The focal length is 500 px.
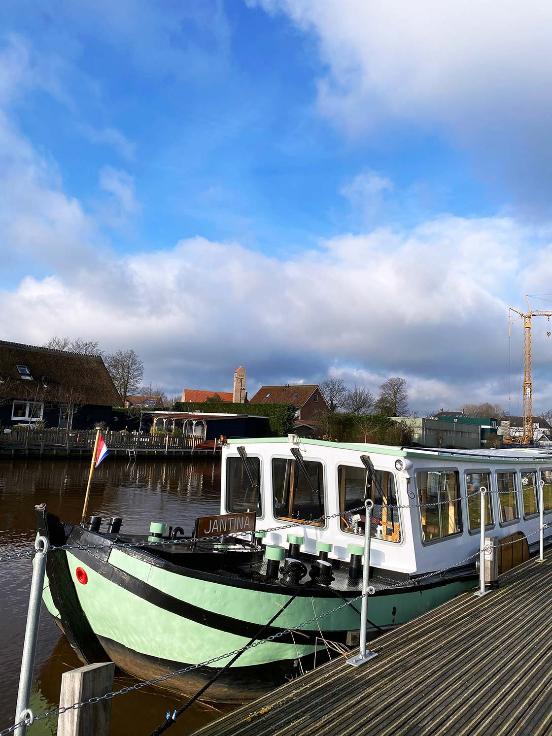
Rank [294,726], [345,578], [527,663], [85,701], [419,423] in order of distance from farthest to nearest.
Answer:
[419,423], [345,578], [527,663], [294,726], [85,701]

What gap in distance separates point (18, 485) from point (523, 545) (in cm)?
1906

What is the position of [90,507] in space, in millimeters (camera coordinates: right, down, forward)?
(-6508, 4914, 17734)

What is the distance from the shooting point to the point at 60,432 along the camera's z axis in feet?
105

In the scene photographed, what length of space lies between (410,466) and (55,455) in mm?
28559

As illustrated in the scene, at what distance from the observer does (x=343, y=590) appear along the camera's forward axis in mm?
6125

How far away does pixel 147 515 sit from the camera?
17.3 m

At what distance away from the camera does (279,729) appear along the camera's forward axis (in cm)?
388

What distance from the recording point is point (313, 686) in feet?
15.0

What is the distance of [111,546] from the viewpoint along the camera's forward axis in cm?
556

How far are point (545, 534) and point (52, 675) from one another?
35.2 ft

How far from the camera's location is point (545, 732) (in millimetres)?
4031

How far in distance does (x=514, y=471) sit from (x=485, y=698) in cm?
632

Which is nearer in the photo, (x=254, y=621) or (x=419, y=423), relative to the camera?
(x=254, y=621)

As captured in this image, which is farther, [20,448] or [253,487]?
[20,448]

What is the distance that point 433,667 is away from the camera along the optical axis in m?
5.00

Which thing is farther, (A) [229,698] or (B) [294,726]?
(A) [229,698]

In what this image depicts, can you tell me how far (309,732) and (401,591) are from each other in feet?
9.79

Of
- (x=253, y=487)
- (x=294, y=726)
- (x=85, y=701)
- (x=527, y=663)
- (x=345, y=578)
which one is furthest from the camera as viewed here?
(x=253, y=487)

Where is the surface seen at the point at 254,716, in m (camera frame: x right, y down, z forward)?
(-0.18, 2.83, 4.09)

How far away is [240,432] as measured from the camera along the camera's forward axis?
150ft

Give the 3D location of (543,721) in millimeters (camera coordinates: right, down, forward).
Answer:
(2210, 2927, 4168)

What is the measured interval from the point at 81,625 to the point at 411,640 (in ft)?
12.7
